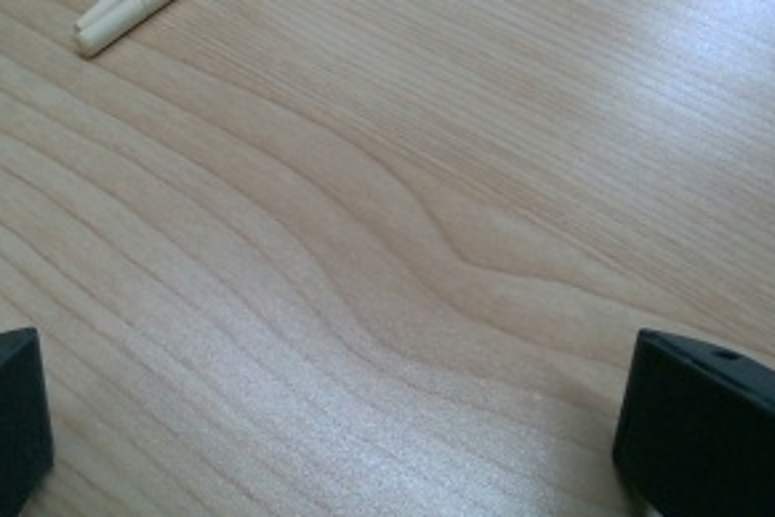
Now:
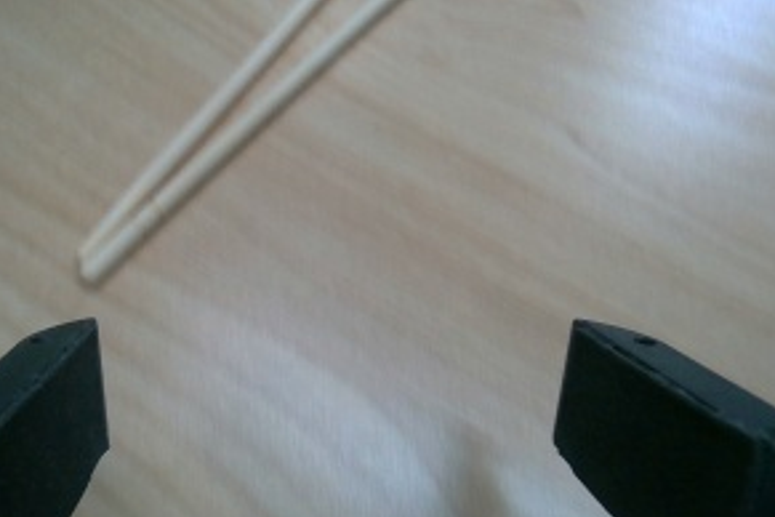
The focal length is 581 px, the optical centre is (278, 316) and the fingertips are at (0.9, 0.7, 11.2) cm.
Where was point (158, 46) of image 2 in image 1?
out of view
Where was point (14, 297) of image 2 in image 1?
[11, 63]
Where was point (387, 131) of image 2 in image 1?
out of view
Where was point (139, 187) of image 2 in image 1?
out of view
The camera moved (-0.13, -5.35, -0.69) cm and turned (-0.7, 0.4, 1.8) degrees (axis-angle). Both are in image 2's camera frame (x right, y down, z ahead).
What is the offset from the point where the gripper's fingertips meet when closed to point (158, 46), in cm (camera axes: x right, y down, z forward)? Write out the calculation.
In image 1: out of view, so can't triangulate
Estimated depth: about 17.7 cm
Right of the camera = (x - centre x) * depth / focal length = (158 - 278) * 17.7 / 581 = -3.7 cm
Down from the camera = (y - centre y) * depth / focal length = (46 - 316) * 17.7 / 581 = -8.2 cm
Offset = (right, down, depth) - fingertips = (-3.7, -8.2, 17.7) - (0.9, 0.7, 11.2) = (-4.6, -8.9, 6.5) cm
Between the fingers? no
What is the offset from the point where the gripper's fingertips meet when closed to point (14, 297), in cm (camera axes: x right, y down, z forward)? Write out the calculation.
In image 1: (11, 63)
Lens distortion: small
Corrected for the turn = (11, 63) rotated by (0.7, -0.4, -1.8) degrees = (-3, 62)
Shift in y = 62 - 297 = -235 px
Pixels from centre = 62 - 316 = -254 px
Depth = (focal length * move down - pixels from centre * move ahead) / shift = (581 * (-5.35) - (-254) * (-0.69)) / (-235) = (-3108.35 - 175.26) / (-235) = -3283.61 / (-235) = 14.0 cm
Right of the camera = (x - centre x) * depth / focal length = (14 - 278) * 14.0 / 581 = -6.4 cm
Down from the camera = (y - centre y) * depth / focal length = (297 - 316) * 14.0 / 581 = -0.5 cm
Offset = (right, down, depth) - fingertips = (-6.4, -0.5, 14.0) - (0.9, 0.7, 11.2) = (-7.3, -1.2, 2.8) cm
Between the fingers? no
